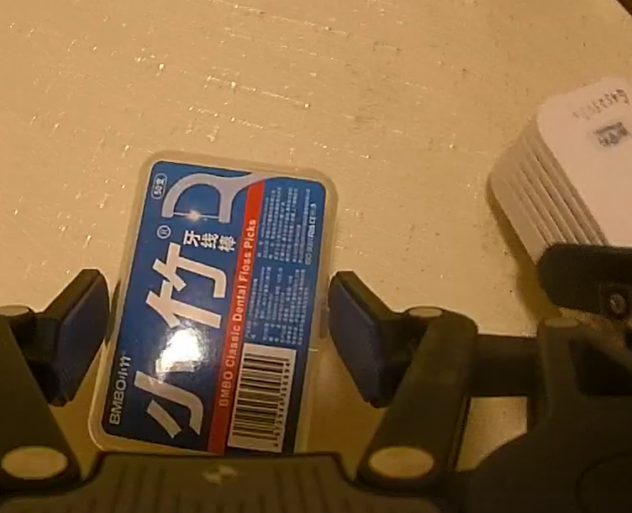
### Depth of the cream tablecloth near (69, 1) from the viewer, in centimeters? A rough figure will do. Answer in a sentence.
Looking through the camera, the cream tablecloth near (69, 1) is about 21 cm away.

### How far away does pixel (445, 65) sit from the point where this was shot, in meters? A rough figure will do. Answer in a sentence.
In this image, the depth of pixel (445, 65) is roughly 0.22 m.

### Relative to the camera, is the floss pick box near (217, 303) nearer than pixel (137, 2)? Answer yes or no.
Yes.

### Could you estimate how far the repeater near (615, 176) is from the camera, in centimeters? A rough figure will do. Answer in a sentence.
The camera sees the repeater near (615, 176) at a depth of 17 cm.

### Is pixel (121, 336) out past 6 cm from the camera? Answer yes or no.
Yes.

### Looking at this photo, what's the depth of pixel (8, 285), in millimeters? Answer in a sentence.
The z-distance from the camera to pixel (8, 285) is 181 mm.

